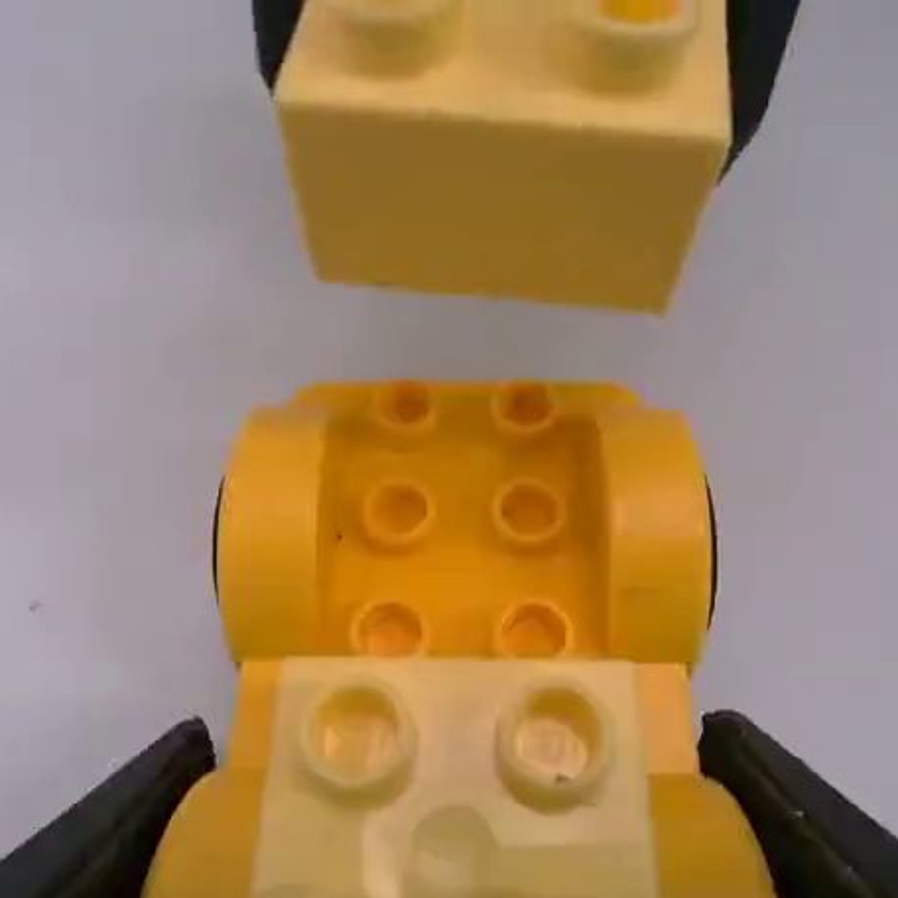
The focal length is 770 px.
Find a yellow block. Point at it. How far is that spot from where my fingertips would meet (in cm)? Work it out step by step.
Where the fingertips would meet: at (459, 759), depth ≈ 9.5 cm
Yellow block: at (528, 148), depth ≈ 5.5 cm
Ahead = object depth − fingertip depth = 5.5 − 9.5 = -4.0 cm
Right of the fingertips ≈ 0.5 cm
Down from the fingertips ≈ -5.8 cm
Straight-line distance = √(ahead² + right² + down²) = √((-4.0)² + 0.5² + (-5.8)²) = 7.1 cm
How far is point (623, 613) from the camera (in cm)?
8.3
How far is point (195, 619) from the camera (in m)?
0.11
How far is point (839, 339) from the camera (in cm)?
14.3
